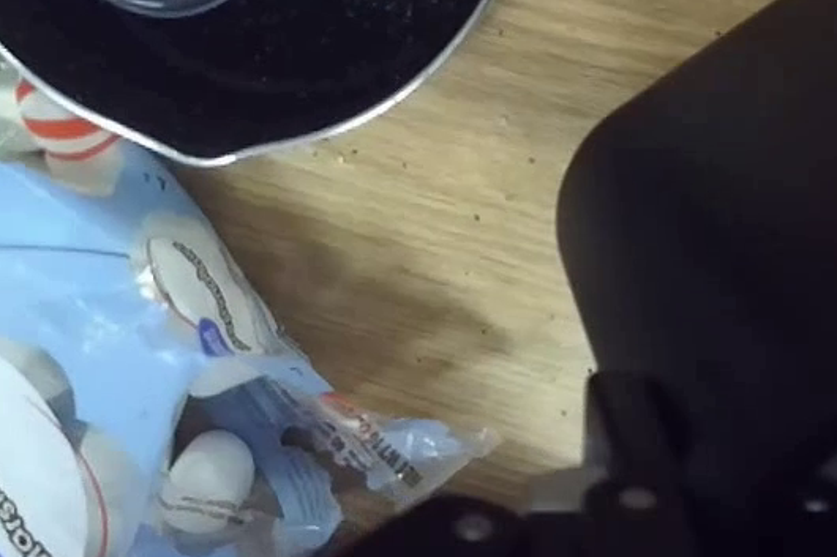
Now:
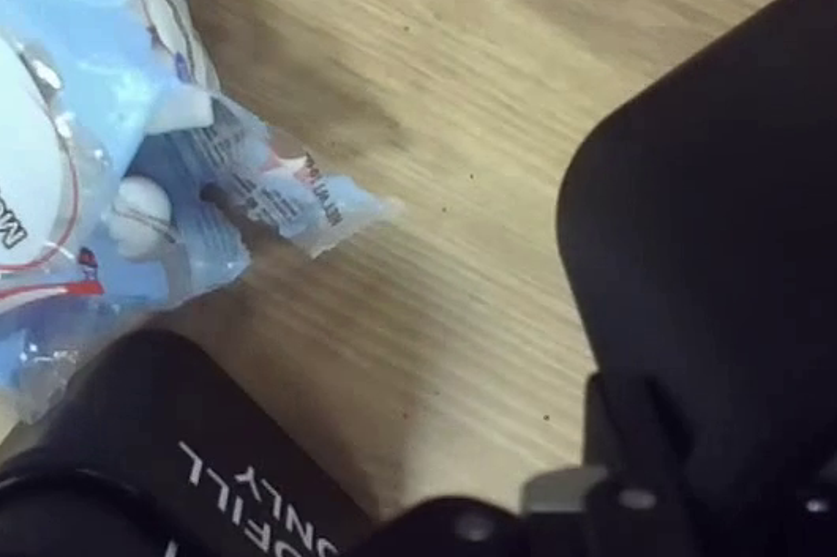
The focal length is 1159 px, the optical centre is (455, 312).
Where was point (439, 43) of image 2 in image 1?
[520, 226]
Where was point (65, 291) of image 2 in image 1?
out of view
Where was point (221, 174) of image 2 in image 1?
[302, 415]
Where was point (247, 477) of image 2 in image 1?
out of view
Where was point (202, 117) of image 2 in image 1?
[257, 370]
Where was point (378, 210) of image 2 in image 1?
[467, 451]
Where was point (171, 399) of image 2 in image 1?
out of view
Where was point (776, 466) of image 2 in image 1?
on the gripper
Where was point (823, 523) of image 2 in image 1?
on the gripper
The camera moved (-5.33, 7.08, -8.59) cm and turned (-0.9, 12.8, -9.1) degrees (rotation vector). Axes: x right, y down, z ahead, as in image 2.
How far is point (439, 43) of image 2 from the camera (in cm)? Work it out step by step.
Same point in image 1: (520, 226)
Lens distortion: small
Corrected for the turn = (520, 226) rotated by (0.9, -12.8, 9.1) degrees = (275, 197)
Parallax in x = 275 - 439 = -164 px
Pixels from centre = 275 - 455 = -180 px
Depth = (focal length * move right - pixels from centre * move ahead) / parallax = (1159 * (-5.33) - (-180) * (-8.59)) / (-164) = (-6177.47 - 1546.2) / (-164) = -7723.67 / (-164) = 47.1 cm
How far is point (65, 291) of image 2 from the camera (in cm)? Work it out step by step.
Same point in image 1: out of view, so can't triangulate
Depth by eye ~ 39.9 cm
